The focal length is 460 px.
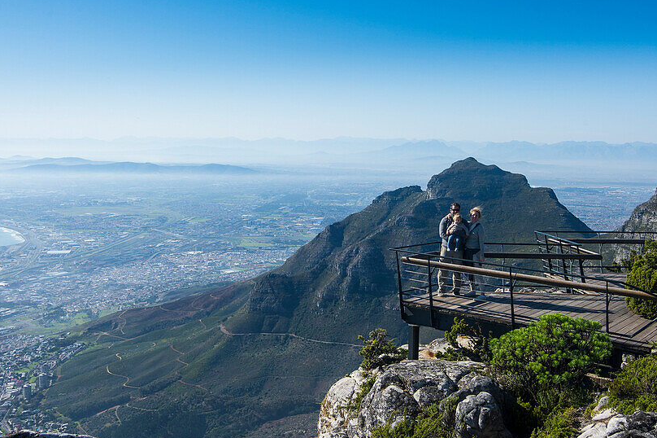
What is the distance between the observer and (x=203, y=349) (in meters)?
72.2

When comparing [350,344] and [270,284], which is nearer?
[350,344]

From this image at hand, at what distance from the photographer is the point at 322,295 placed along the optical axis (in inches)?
3047

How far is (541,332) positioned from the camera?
7.25 m

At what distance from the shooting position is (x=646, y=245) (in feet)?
38.6

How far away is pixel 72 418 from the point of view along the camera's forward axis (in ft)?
200

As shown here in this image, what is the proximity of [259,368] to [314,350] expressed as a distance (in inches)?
326

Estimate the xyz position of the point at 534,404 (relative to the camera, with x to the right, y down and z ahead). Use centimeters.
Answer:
(328, 295, 705)

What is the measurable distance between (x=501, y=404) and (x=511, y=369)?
71cm

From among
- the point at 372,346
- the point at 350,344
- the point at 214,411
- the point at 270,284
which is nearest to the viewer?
the point at 372,346

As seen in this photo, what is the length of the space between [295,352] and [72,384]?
112 ft

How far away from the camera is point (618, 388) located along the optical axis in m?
5.88

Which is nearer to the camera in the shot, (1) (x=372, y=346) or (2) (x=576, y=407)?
(2) (x=576, y=407)

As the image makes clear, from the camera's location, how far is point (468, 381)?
7389 millimetres

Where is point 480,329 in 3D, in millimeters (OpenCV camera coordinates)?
(3321, 2416, 9753)

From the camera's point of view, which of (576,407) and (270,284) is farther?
(270,284)

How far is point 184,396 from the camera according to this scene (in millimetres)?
60432

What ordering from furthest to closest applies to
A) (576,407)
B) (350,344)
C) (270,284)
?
1. (270,284)
2. (350,344)
3. (576,407)

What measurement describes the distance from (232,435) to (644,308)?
51949 millimetres

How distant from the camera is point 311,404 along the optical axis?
5588cm

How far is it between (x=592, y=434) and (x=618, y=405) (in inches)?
23.8

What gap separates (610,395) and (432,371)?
2.87 metres

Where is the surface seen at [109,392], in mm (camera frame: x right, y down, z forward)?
(-30327, 24249, 65244)
